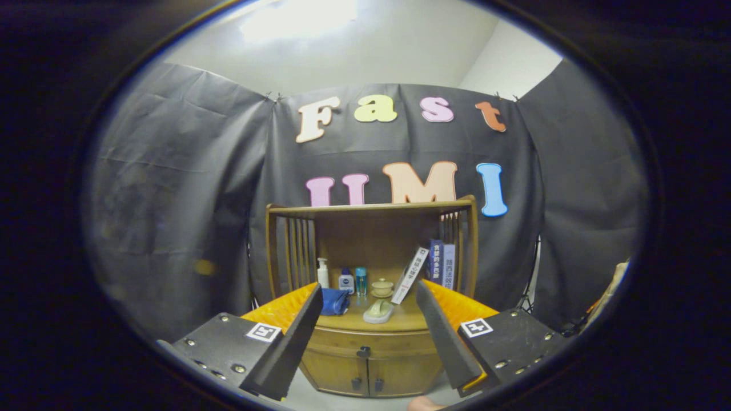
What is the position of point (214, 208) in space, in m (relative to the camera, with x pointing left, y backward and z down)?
(0.660, -0.592, -0.025)

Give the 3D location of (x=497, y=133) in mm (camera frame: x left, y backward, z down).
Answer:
(-761, -818, -545)

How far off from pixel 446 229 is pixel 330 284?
551 mm

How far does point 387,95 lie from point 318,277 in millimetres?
1191

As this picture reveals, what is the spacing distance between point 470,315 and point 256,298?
1.014 m

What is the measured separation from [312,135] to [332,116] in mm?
174

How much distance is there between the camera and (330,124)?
0.920m

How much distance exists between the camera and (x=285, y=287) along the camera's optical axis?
2.577 ft

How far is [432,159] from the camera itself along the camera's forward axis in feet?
2.715

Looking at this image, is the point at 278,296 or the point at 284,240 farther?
the point at 284,240

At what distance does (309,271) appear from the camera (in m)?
0.688

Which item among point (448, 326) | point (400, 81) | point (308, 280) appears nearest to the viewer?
point (448, 326)

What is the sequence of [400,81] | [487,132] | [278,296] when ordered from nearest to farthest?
[278,296] → [487,132] → [400,81]

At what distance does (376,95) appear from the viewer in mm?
934

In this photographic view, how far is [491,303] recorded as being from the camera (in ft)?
2.388

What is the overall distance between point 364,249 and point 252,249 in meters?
0.559

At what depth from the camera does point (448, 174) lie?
31.85 inches

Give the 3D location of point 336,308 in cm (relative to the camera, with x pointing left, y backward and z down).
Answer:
(9.9, -47.9, 32.3)

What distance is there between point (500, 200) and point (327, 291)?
3.004 ft

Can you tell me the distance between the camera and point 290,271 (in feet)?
1.795

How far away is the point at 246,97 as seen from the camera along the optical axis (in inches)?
30.64

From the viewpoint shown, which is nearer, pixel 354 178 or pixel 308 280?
pixel 308 280

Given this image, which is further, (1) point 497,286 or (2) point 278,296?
(1) point 497,286
